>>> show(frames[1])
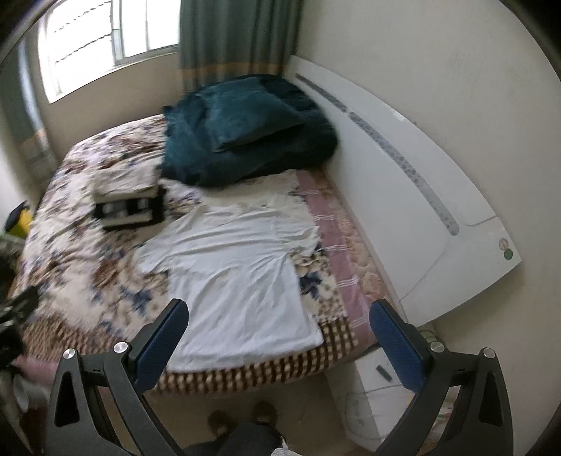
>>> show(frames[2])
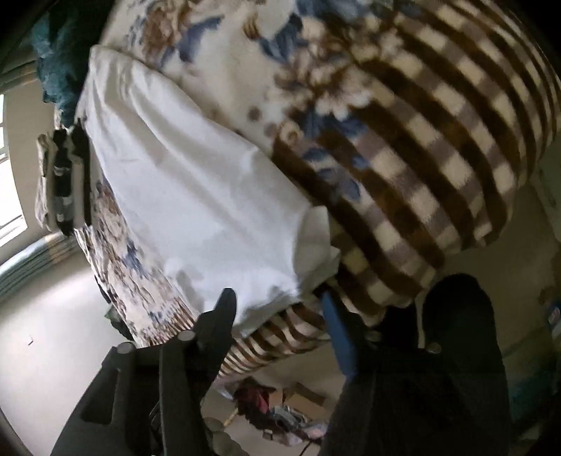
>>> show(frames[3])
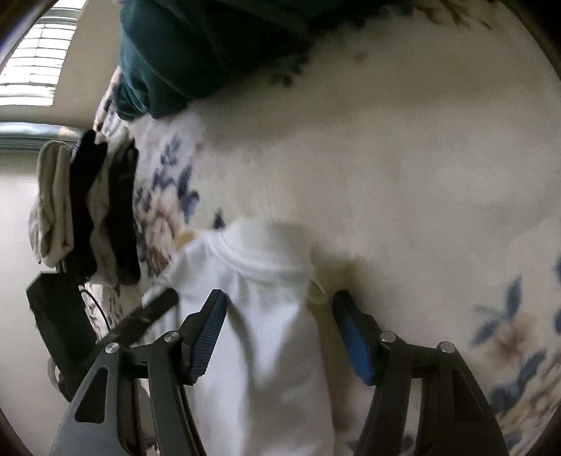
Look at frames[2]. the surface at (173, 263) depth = 19.9 centimetres
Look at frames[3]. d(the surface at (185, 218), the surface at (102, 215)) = 22.2 centimetres
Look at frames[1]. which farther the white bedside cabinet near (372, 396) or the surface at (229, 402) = The surface at (229, 402)
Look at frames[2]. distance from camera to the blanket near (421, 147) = 7.7 centimetres
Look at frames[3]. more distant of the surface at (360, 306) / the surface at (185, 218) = The surface at (185, 218)
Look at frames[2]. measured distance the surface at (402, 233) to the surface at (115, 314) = 209.3 centimetres
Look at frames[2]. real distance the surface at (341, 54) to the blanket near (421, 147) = 6.1 centimetres
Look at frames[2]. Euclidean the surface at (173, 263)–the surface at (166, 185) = 8.3 centimetres
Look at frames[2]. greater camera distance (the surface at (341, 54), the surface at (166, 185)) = The surface at (166, 185)
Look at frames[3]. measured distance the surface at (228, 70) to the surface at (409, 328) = 17.8 centimetres
